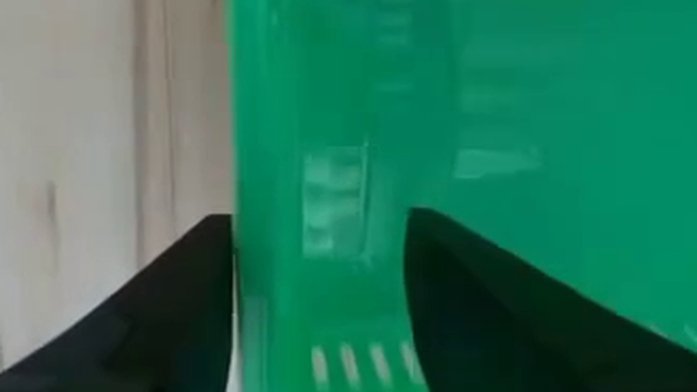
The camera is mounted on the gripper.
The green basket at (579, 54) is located 103 mm from the end effector's fingertips.
